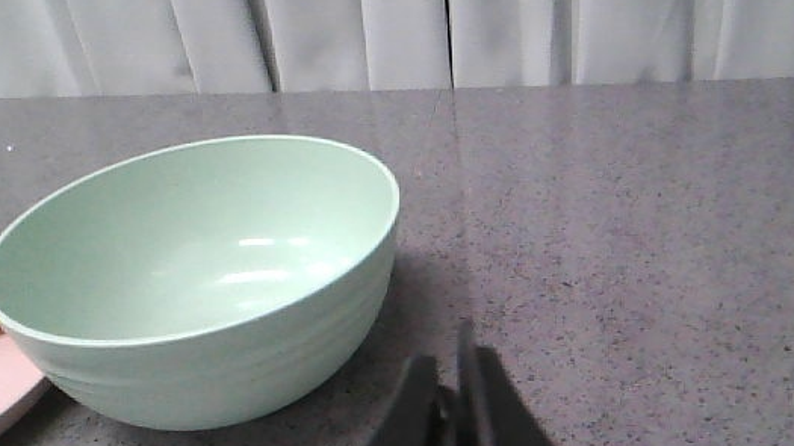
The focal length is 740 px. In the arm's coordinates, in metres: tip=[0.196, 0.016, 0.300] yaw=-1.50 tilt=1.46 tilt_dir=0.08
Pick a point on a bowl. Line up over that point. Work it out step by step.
Bowl: at (189, 277)
Where the gripper would land: below the image
Gap right in the image ≈ -0.175 m
Gap up in the image ≈ 0.299 m
Image right, in the arm's axes = (cos(yaw), sin(yaw)) = (cos(-1.50), sin(-1.50)) = (0.071, -0.997)
Image up, in the arm's axes = (-sin(yaw), cos(yaw)) = (0.997, 0.071)
Move = gap right · image right + gap up · image up = -0.175 · (0.071, -0.997) + 0.299 · (0.997, 0.071) = (0.286, 0.196) m
Target = tip + move = (0.196, 0.016) + (0.286, 0.196) = (0.482, 0.212) m
Distance to move = √(0.286² + 0.196²) = 0.347 m
Already lined up (within 0.02 m)? 0.347 ≥ 0.02, so no
